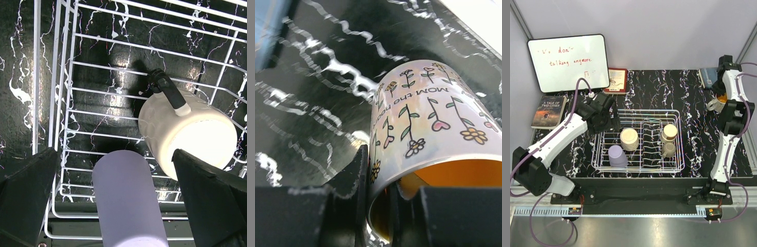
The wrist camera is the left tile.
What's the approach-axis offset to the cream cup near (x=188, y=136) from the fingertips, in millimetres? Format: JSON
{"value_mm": 32}
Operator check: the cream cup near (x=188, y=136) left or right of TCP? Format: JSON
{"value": "right"}
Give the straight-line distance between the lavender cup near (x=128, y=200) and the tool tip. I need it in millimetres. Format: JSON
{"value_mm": 84}
